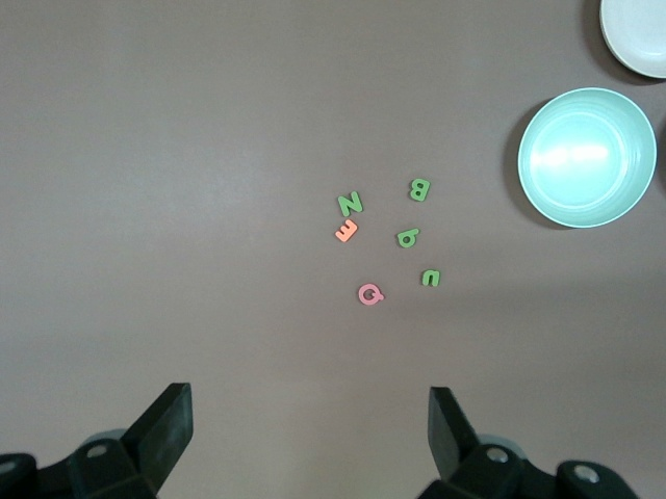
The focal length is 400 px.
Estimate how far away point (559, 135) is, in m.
0.593
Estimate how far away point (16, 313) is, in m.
0.638
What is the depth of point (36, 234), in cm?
62.3
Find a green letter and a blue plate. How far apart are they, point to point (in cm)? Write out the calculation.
Green letter: at (352, 203), depth ~ 60.8 cm
Blue plate: at (588, 146), depth ~ 59.5 cm
Gap across the image ~ 36.1 cm
Depth gap = 60.8 - 59.5 = 1.3 cm
Distance = sqrt(gap across the image**2 + depth gap**2) = sqrt(36.1**2 + 1.3**2) = 36.1 cm
